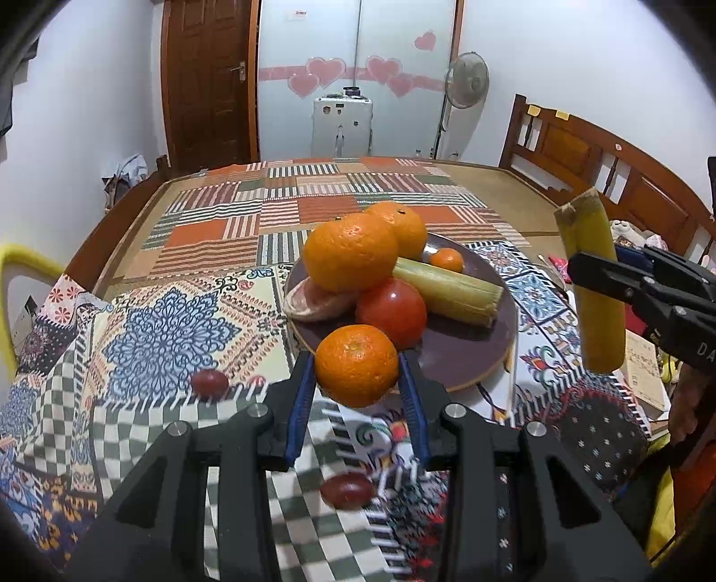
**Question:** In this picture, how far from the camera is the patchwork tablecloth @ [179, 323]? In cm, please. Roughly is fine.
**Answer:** 21 centimeters

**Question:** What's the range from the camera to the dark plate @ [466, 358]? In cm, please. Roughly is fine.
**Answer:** 18 centimeters

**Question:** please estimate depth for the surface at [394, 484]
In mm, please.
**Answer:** 129 millimeters

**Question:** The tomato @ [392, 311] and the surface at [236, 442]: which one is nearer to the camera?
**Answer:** the surface at [236, 442]

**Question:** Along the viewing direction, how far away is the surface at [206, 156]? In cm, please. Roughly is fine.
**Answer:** 208 centimeters

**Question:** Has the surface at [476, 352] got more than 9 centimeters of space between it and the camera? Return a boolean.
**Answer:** true

